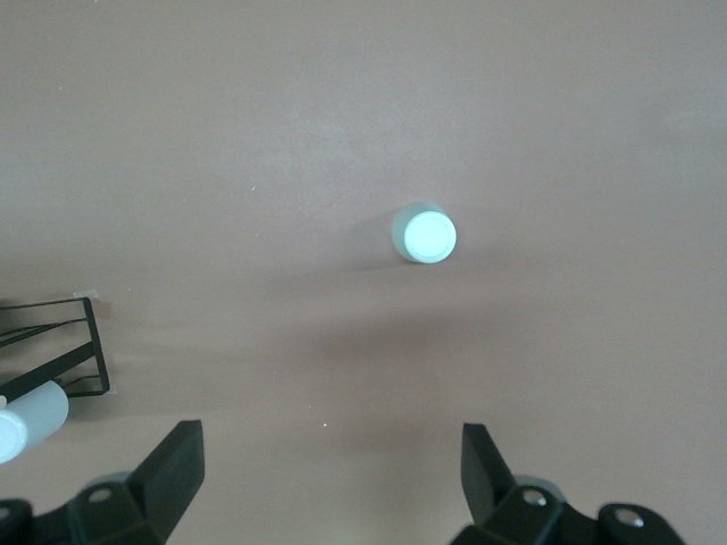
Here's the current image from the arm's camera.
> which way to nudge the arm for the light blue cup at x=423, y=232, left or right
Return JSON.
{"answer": "right"}
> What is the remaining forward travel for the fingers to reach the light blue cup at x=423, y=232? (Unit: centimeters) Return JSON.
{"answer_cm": 31.2}
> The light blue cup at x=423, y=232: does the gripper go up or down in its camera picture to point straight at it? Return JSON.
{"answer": "up"}
